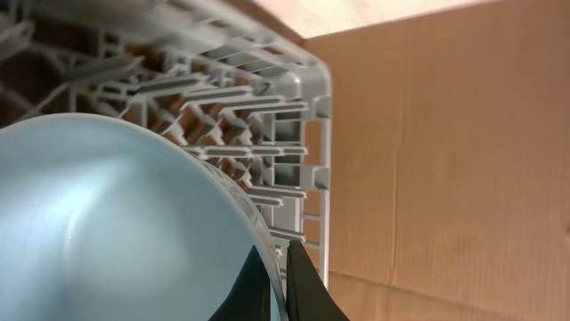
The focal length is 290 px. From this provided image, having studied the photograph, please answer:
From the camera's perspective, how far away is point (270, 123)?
41.1cm

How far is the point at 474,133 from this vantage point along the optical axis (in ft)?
1.249

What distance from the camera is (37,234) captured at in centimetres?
11.9

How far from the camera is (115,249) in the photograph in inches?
5.24

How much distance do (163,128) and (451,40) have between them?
0.392 metres

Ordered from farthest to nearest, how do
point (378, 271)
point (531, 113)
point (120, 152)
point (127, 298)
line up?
point (378, 271)
point (531, 113)
point (127, 298)
point (120, 152)

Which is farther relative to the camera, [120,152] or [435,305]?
[435,305]

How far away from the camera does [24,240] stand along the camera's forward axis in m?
0.116

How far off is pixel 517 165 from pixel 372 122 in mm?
192

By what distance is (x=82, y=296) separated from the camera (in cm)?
13.0

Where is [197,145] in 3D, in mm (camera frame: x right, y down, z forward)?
(-87, -14, 297)

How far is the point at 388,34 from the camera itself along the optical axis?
44.3 centimetres

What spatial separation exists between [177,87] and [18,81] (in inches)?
3.74

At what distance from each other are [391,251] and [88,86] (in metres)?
0.431

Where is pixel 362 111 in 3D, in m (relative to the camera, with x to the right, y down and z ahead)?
(0.129, -0.077, 0.463)

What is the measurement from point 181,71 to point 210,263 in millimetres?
212

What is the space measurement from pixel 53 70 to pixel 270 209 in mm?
285

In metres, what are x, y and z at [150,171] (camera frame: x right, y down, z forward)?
(-0.056, 0.005, 0.122)

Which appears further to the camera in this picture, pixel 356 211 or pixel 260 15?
pixel 356 211

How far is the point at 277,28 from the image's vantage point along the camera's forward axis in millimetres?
453

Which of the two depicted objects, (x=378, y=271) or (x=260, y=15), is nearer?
(x=260, y=15)

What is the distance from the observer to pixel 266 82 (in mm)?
401

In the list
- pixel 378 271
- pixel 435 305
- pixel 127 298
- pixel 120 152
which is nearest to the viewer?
pixel 120 152
